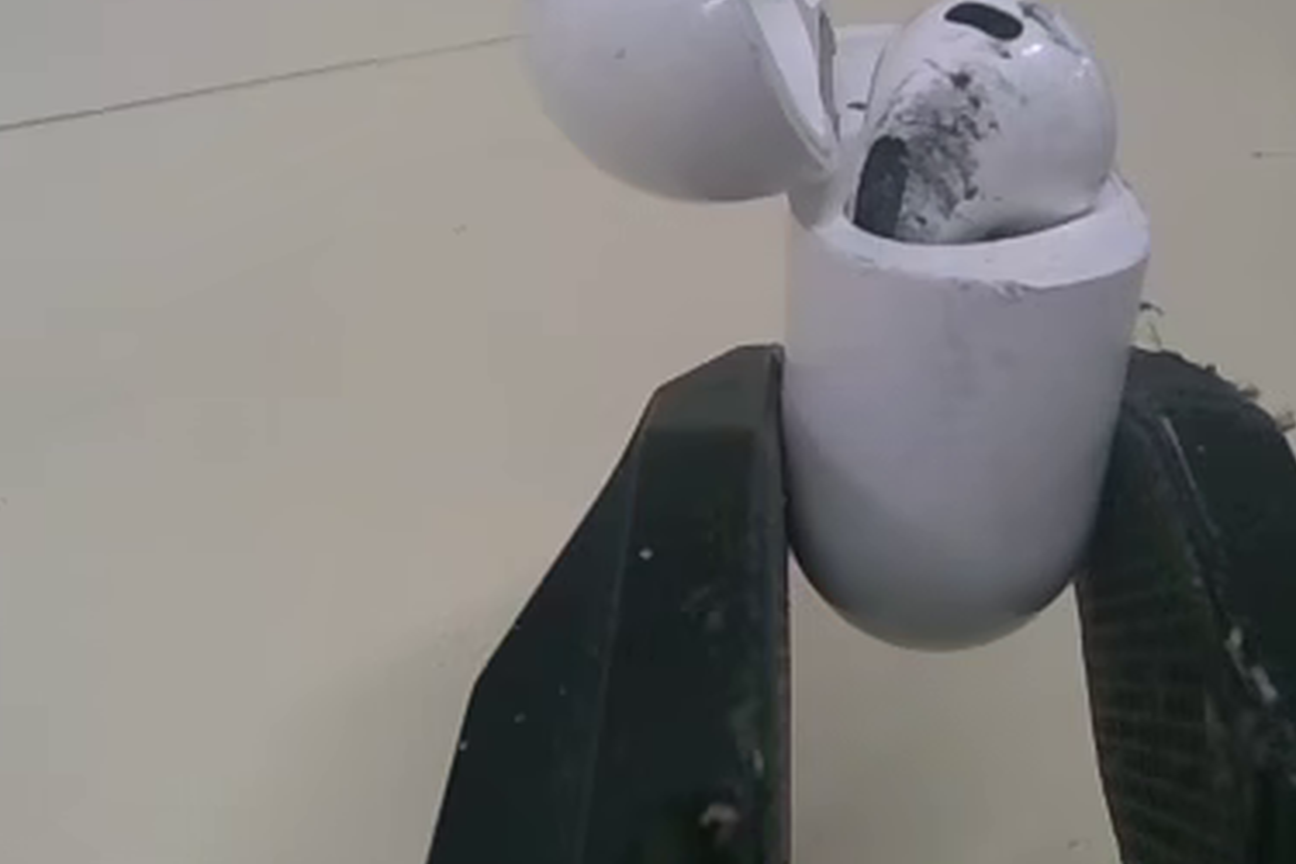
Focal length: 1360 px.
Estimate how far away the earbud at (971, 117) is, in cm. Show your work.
Physical span ≈ 1.4 cm
Edges: (869, 117), (1114, 117)
Span in the image = 1114 - 869 = 245 px
Distance = focal length × physical span / span in the image = 1360 × 1.4 / 245 = 7.8 cm
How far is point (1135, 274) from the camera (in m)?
0.074
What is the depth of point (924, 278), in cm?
7.1
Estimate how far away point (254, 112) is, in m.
0.288
